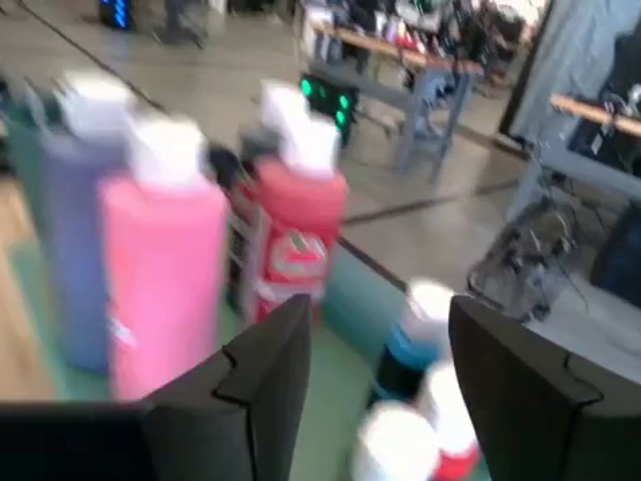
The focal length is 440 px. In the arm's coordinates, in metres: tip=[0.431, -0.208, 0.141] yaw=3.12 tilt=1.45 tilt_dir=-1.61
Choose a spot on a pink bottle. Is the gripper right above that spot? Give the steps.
Pink bottle: pixel (162, 202)
Where the gripper would land: below the picture
Error right in the picture: about -0.081 m
Error up in the picture: about 0.069 m
Picture right, in the arm's axes = (cos(yaw), sin(yaw)) = (cos(3.12), sin(3.12)) = (-1.000, 0.022)
Picture up, in the arm's axes = (-sin(yaw), cos(yaw)) = (-0.022, -1.000)
Move = error right * picture right + error up * picture up = -0.081 * (-1.000, 0.022) + 0.069 * (-0.022, -1.000) = (0.079, -0.071) m
New position = tip + move = (0.431, -0.208) + (0.079, -0.071) = (0.510, -0.279) m
Distance to move = sqrt(0.079^2 + (-0.071)^2) = 0.106 m
Lined up (within 0.02 m)? 0.106 >= 0.02, so no
